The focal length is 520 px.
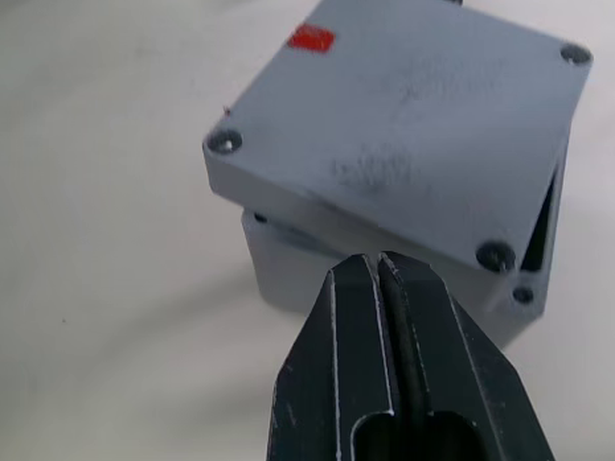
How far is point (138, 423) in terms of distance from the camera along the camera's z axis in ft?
0.424

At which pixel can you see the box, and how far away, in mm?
(508,280), 92 mm

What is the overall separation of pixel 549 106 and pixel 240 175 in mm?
71

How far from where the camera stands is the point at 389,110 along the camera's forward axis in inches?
4.46

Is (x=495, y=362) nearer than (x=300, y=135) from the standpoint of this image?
Yes

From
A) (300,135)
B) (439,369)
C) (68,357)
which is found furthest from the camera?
(68,357)

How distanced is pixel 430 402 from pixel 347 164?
0.057m

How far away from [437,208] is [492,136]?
0.024m

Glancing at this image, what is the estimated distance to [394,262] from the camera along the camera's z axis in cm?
9.7

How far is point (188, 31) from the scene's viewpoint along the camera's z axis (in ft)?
0.681

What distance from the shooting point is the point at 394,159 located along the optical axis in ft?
0.347

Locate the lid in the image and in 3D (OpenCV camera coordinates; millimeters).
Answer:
[402, 130], at (20, -21, 110)

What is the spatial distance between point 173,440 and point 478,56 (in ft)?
0.391

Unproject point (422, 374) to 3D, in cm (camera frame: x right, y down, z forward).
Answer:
(1.4, 1.8, 6.2)

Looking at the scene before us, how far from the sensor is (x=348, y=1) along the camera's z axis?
13.5 cm

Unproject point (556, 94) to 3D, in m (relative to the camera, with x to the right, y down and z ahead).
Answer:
(0.057, -0.031, 0.116)

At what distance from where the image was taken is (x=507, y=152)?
4.19 inches

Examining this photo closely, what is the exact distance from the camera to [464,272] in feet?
0.305
